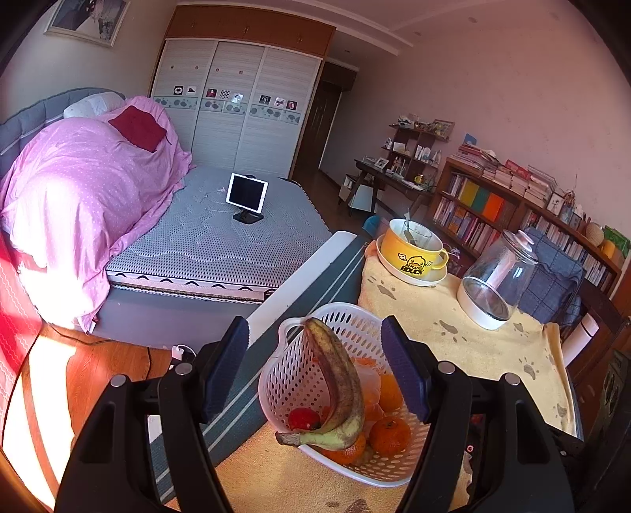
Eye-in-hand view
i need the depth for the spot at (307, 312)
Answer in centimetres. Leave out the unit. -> 35.9
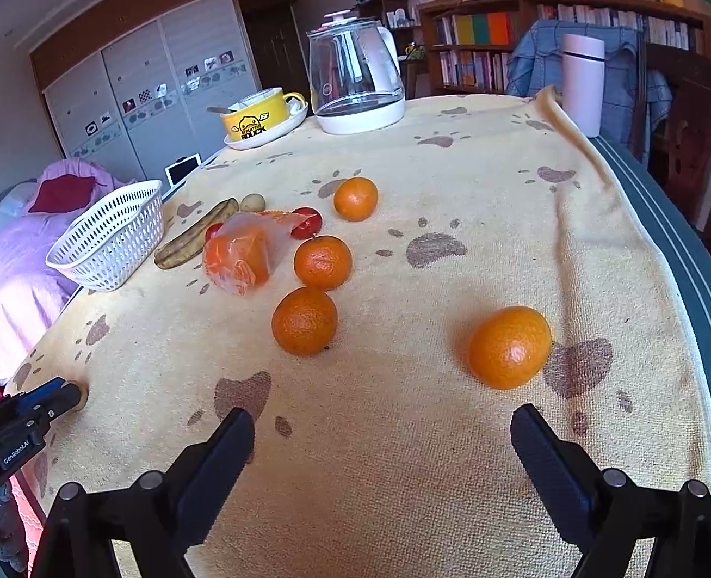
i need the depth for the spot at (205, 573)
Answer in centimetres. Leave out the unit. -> 10.4
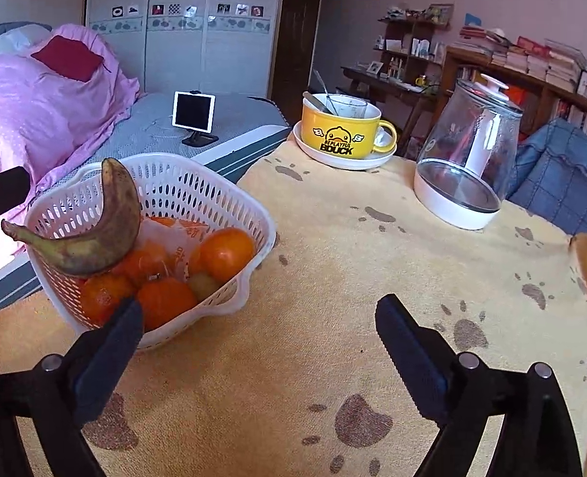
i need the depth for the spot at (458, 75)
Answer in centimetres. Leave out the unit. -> 153.7
